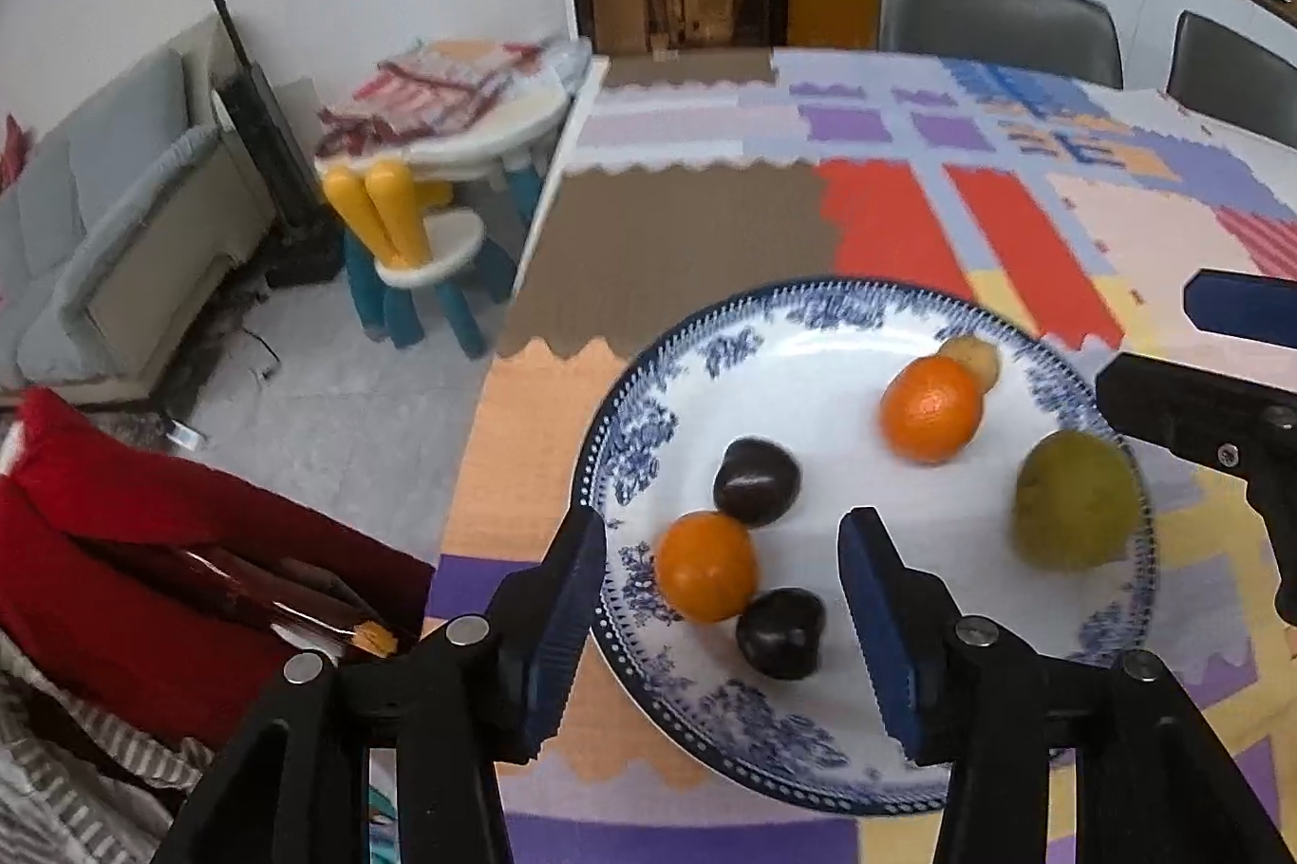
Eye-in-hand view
The orange near (704, 560) and the blue-and-white plate: which is further from the camera? blue-and-white plate
Before the grasp: does the orange near (704, 560) fit within a 1.8 centimeters grip aperture? (yes/no) no
How far away from the viewer does the green fruit near (1079, 492) sit? Use centimetres. Number only. 15.3
